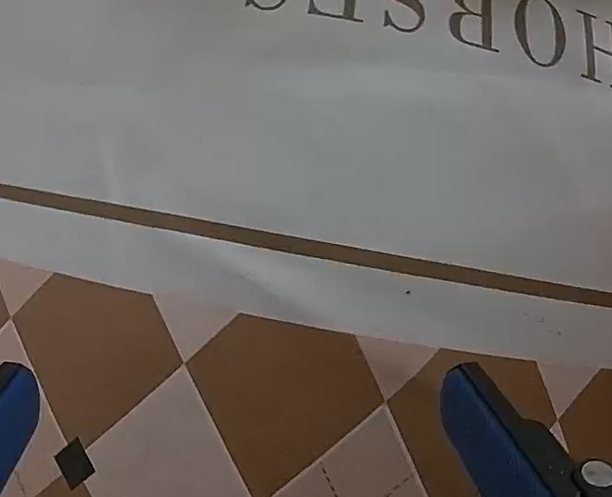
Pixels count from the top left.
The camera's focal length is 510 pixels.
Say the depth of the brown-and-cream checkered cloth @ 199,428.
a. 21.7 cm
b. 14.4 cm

b

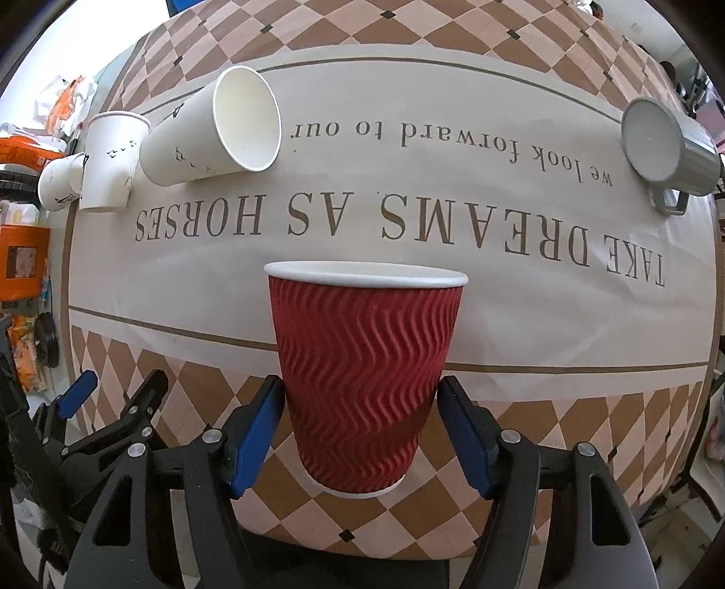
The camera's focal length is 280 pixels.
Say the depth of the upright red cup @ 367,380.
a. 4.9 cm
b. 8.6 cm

b

